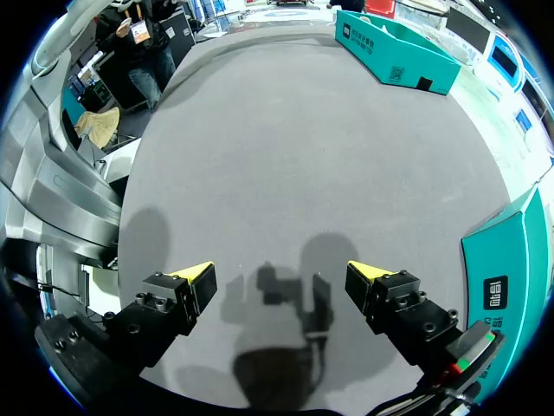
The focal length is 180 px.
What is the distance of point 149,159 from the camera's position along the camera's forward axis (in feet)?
1.01

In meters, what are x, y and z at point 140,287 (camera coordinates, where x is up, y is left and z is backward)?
(-0.144, 0.230, -0.209)

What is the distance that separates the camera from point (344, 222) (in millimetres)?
231

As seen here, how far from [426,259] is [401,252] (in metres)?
0.05

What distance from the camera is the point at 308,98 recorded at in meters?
0.33

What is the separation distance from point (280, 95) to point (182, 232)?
12.49 inches

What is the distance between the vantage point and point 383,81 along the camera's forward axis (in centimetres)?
34.2

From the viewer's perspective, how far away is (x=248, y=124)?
1.023ft

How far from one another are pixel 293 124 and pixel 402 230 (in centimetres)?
24.7

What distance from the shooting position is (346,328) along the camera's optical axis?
0.577 ft

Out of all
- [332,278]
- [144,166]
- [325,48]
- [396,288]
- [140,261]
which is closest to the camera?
[396,288]

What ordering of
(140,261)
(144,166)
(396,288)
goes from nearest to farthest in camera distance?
(396,288)
(140,261)
(144,166)

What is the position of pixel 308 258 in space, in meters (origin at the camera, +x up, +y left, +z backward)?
(-0.074, -0.034, -0.217)

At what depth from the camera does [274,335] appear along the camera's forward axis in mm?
181

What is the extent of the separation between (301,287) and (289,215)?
95 mm

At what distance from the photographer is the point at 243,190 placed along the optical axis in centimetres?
26.1

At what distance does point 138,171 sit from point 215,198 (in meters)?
0.21

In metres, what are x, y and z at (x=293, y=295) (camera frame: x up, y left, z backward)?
(-0.117, -0.016, -0.200)

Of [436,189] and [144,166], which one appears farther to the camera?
[144,166]

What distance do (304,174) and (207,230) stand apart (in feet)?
0.53

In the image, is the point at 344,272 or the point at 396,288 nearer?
the point at 396,288

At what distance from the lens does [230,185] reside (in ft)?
0.87

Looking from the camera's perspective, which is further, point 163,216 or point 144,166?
point 144,166
